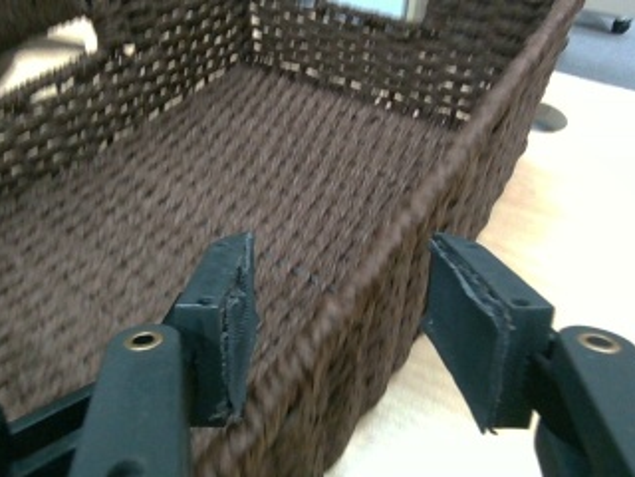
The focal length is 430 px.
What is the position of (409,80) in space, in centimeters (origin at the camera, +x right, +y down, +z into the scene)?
(7.1, -12.2, 33.6)

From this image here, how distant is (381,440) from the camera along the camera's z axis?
19.2 cm

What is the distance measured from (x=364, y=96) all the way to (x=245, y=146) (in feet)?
0.368

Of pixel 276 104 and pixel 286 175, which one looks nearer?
pixel 286 175

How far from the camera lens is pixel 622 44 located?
173.3 centimetres

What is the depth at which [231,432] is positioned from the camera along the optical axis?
0.255ft

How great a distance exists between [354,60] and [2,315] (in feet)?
0.985

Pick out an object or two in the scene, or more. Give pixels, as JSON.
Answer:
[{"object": "wall", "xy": [370, 299]}]

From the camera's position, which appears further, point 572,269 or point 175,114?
point 175,114

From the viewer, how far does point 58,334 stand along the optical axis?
218 millimetres

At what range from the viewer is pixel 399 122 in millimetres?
339

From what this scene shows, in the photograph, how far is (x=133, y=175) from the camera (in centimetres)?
29.9

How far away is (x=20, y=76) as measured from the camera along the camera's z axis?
15.26 inches

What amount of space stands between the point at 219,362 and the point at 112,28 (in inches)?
11.97

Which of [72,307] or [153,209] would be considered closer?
[72,307]

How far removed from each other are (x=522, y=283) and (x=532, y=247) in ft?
0.702

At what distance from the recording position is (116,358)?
0.219 ft

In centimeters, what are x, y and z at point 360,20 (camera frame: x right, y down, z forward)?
(3.3, -16.9, 33.5)
